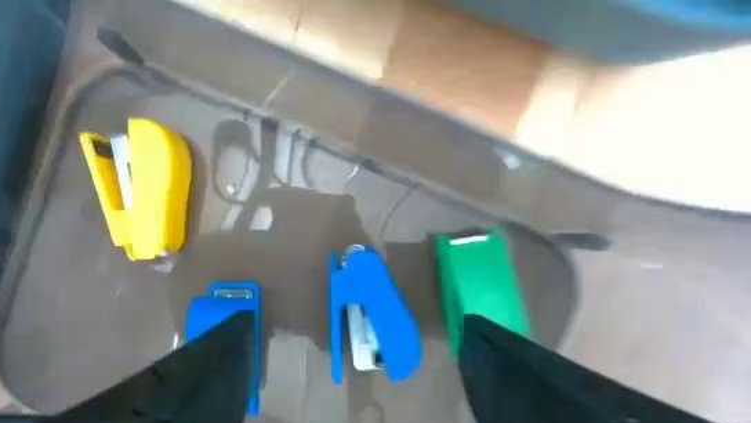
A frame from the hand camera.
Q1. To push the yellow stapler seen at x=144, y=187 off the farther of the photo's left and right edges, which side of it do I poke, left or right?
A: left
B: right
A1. A

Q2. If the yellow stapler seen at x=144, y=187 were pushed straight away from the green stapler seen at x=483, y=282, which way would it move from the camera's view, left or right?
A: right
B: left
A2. B

